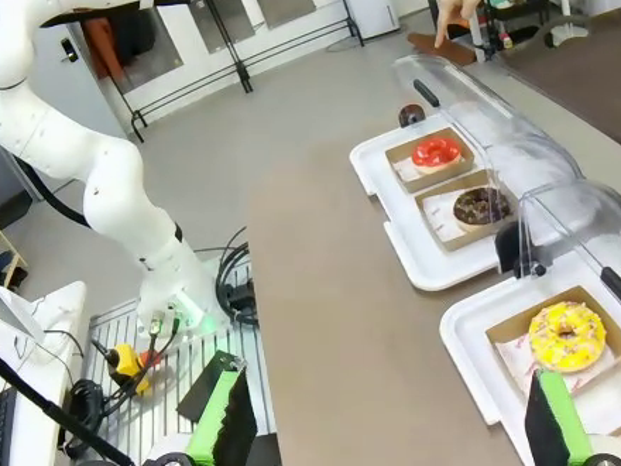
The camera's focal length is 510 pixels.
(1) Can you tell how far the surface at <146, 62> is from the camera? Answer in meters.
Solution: 3.82 m.
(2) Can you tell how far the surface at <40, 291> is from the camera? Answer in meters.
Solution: 2.77 m.
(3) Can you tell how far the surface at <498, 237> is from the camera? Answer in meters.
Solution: 0.66 m.
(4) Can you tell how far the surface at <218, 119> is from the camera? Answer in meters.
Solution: 3.65 m.
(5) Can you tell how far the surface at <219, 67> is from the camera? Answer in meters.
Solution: 3.98 m.
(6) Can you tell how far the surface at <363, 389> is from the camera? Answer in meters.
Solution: 0.65 m.
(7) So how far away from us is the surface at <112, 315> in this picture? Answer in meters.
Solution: 1.23 m.
